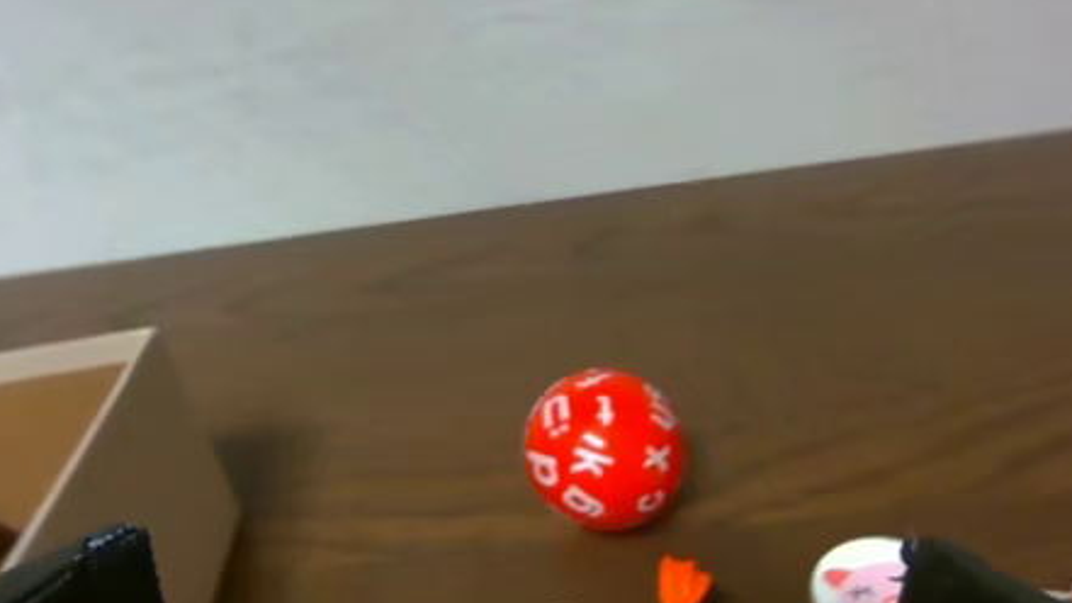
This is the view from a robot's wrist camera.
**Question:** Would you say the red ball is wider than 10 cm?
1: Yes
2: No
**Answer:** 2

